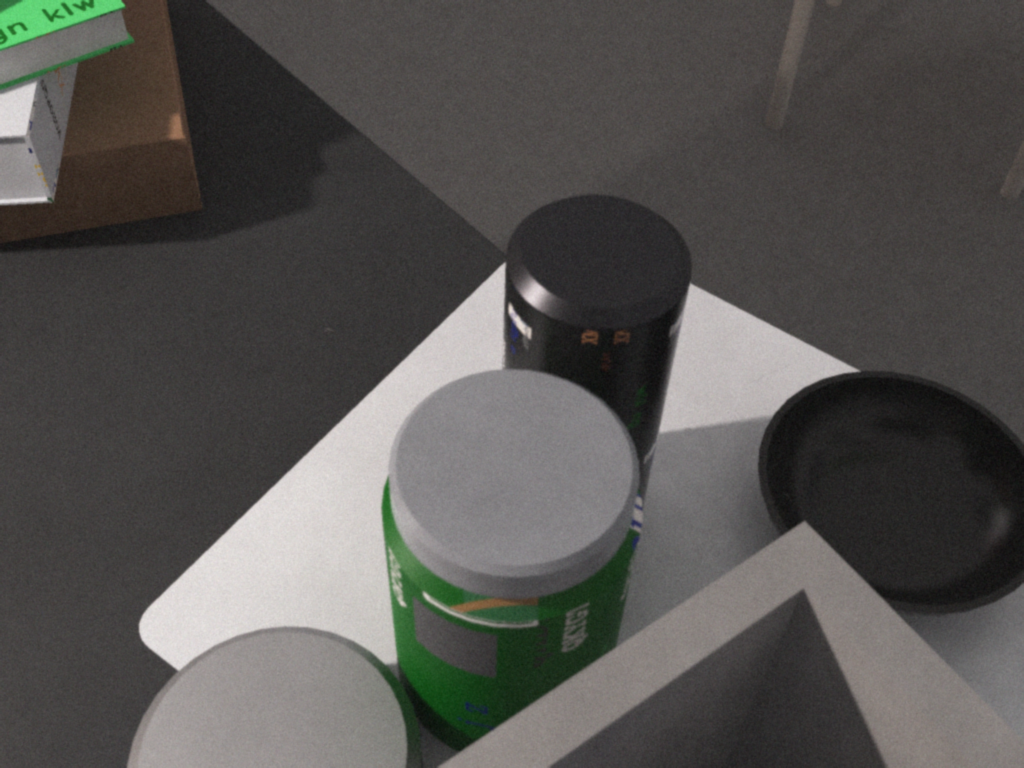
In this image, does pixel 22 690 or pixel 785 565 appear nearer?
pixel 785 565

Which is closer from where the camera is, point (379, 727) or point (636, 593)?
point (379, 727)

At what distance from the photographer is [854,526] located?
43.5 centimetres

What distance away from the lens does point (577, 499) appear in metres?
0.301

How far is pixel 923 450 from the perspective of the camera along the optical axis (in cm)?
45.3

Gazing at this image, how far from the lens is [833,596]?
0.286 metres

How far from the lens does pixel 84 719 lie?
15.22 inches

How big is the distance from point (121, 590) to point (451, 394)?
0.552ft

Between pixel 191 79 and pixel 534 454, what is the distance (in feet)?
1.210

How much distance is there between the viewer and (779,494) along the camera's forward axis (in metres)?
0.431

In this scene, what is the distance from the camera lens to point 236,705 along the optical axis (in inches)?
13.91

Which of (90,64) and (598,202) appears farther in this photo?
(90,64)

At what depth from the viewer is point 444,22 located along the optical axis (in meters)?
2.090

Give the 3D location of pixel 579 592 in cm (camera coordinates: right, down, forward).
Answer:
(1.7, 5.3, 30.4)

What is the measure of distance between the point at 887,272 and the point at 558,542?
155.7 cm

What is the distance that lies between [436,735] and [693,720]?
3.93 inches

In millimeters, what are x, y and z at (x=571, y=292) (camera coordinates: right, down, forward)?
(16, -25, 326)

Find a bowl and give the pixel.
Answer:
[901,487]
